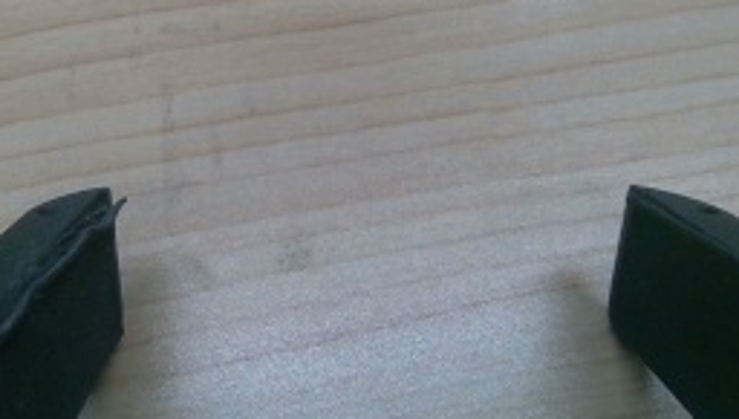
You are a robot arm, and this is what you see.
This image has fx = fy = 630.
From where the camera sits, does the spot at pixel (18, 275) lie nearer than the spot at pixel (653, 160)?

yes

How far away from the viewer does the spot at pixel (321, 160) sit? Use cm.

12.4 centimeters

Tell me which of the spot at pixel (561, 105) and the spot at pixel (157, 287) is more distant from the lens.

the spot at pixel (561, 105)

